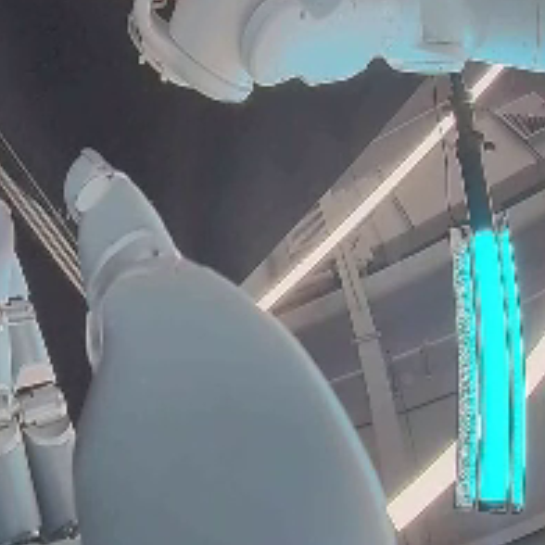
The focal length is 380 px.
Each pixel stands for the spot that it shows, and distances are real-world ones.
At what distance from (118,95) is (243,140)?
18.74 inches

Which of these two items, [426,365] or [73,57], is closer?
[73,57]

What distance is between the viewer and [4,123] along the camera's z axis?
938mm

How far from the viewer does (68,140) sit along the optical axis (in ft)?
3.523

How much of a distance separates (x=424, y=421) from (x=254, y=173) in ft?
7.073

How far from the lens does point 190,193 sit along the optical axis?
1.369 m

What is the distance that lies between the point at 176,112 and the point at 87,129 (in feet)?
1.010

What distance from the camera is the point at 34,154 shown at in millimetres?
1026

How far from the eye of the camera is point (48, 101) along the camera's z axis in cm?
99.5

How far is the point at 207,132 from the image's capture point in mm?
1309

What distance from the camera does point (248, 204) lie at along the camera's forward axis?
59.41 inches

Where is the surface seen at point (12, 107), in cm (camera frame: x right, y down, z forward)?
(-77.1, -45.1, 93.6)

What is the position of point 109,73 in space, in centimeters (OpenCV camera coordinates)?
(-47.8, -52.6, 106.5)

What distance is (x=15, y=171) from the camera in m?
1.000

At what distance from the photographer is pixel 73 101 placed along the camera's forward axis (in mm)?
1039

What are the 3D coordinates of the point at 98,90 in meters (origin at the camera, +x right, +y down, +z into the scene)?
(-0.521, -0.488, 1.069)

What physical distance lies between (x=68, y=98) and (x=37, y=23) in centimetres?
22.1

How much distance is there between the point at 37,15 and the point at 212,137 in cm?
68.2

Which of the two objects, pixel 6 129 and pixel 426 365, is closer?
pixel 6 129

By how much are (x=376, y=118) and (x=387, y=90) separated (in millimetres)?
109
